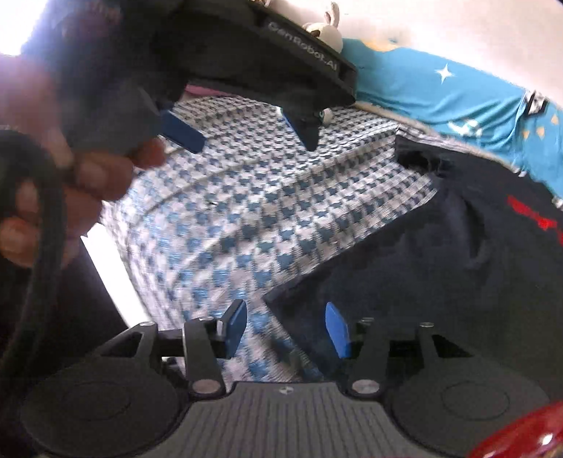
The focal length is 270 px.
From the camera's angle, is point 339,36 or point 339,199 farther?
point 339,36

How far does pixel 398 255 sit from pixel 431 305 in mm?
49

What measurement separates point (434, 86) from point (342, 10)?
1.175 ft

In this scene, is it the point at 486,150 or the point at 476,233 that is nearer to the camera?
the point at 476,233

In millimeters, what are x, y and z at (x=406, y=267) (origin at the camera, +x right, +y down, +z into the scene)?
(92, 27, 185)

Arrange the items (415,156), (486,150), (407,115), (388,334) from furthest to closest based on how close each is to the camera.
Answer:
1. (407,115)
2. (486,150)
3. (415,156)
4. (388,334)

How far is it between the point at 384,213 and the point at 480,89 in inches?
15.43

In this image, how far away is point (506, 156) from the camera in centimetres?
35.3

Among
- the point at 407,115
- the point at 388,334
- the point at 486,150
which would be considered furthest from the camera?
the point at 407,115

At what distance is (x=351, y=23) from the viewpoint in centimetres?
54.8

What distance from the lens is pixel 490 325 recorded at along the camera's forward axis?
136mm

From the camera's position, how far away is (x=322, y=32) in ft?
1.554

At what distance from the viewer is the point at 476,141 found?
0.389 metres

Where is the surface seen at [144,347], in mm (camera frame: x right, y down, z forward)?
(-41, 34, 67)

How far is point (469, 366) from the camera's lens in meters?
0.053

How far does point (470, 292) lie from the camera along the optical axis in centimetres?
16.0

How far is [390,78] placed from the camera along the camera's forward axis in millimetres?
480

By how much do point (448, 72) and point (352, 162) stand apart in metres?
0.347

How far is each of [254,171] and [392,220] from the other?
0.483 feet

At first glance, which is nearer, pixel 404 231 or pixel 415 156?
pixel 404 231

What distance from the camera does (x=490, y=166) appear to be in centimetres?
32.1

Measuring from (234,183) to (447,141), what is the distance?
1.268ft

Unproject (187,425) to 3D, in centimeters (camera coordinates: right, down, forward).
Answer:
(-1.9, 3.8, 4.1)
